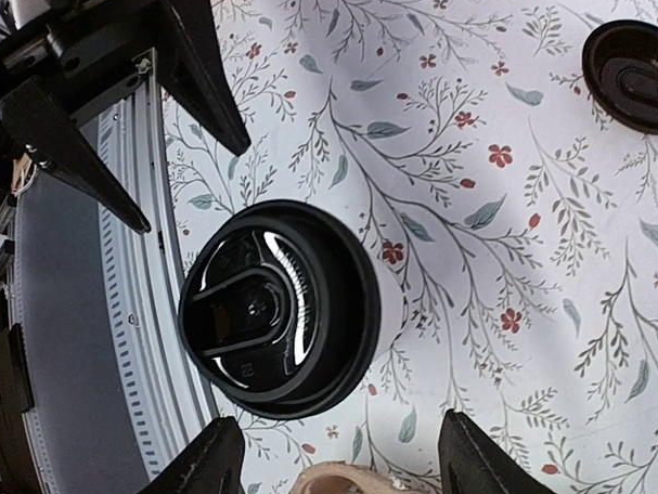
How far away from the viewer does the point at column 540, row 17 sit in cm? Tell me briefly.
21.1 centimetres or so.
Between the point at column 550, row 457 and the point at column 40, row 423, what's the distance in cm? Tell me briefly.
Just about 71.3 centimetres.
From the camera, how far is the point at column 550, row 457 in cm? Tell me briefly.
Around 17.4 centimetres.
quick check: the point at column 521, row 224 or the point at column 36, row 101 closer to cam? Tell me briefly.
The closer one is the point at column 36, row 101.
How far is it from the point at column 605, row 94 over to the point at column 540, row 17 in cm? Tell me briefly.
Somewhere around 8.9 centimetres.
